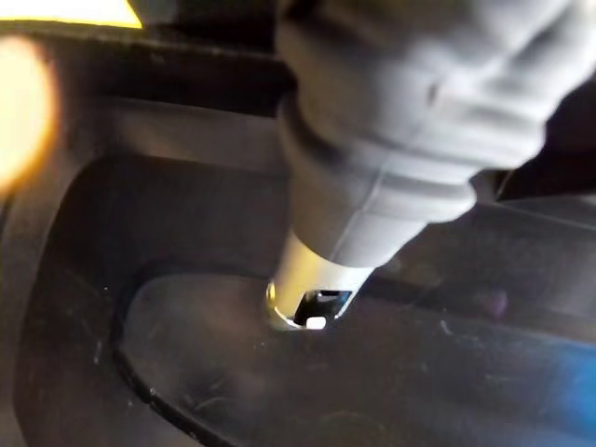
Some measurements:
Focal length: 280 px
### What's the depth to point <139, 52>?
approx. 9.1 centimetres

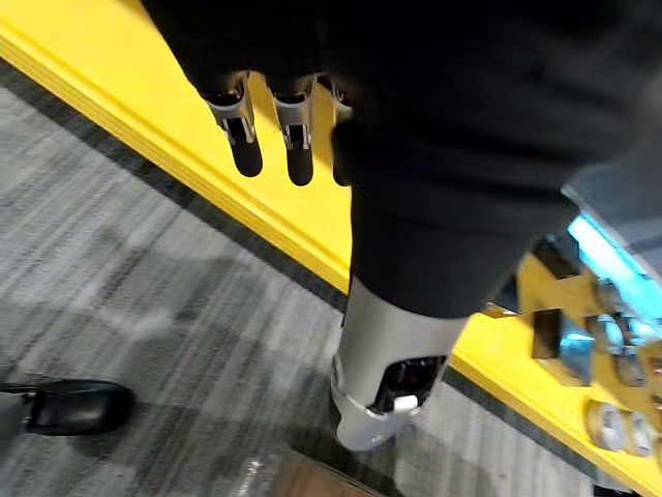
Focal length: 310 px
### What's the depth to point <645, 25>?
approx. 4.6 centimetres

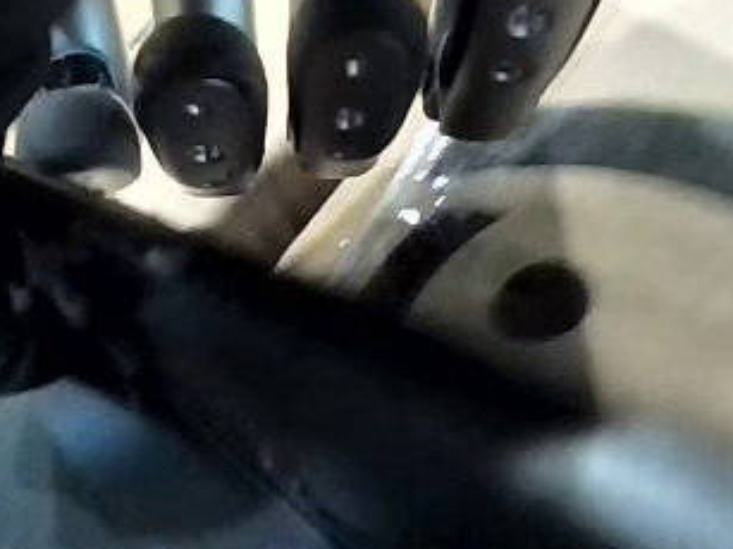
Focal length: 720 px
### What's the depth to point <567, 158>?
approx. 11.8 centimetres

